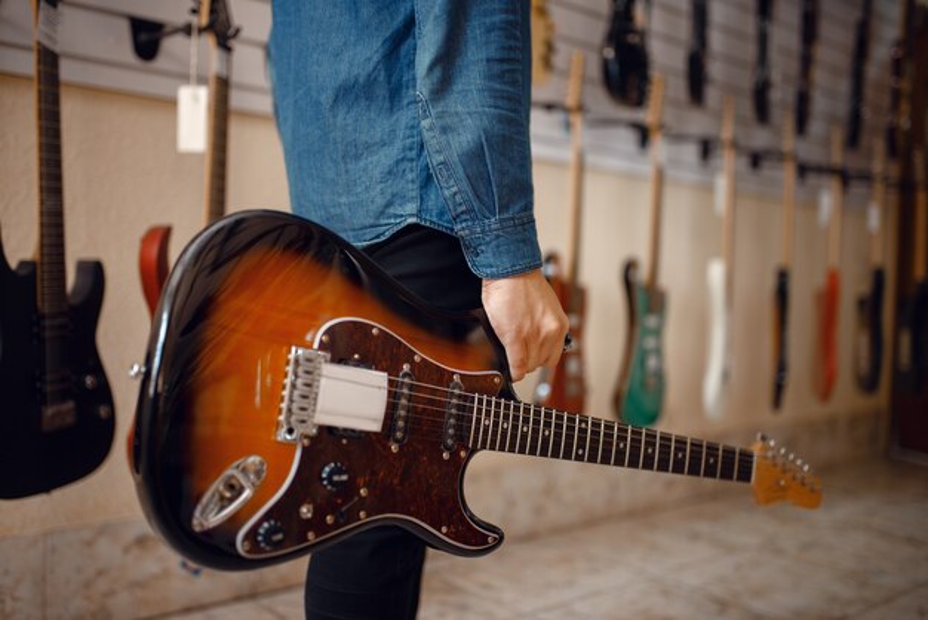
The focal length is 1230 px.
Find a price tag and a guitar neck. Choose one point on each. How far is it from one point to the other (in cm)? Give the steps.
Price tag: at (191, 119), depth ≈ 199.3 cm
Guitar neck: at (599, 442), depth ≈ 166.6 cm
Gap across the image ≈ 79.0 cm
Depth gap = 199.3 − 166.6 = 32.7 cm
Distance = √(gap across the image² + depth gap²) = √(79.0² + 32.7²) = 85.5 cm
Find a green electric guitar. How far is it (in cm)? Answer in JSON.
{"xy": [645, 298], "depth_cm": 285.4}
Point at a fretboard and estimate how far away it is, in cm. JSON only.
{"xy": [51, 183], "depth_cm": 183.0}
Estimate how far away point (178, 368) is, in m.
1.295
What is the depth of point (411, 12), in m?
1.468
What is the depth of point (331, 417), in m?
1.394
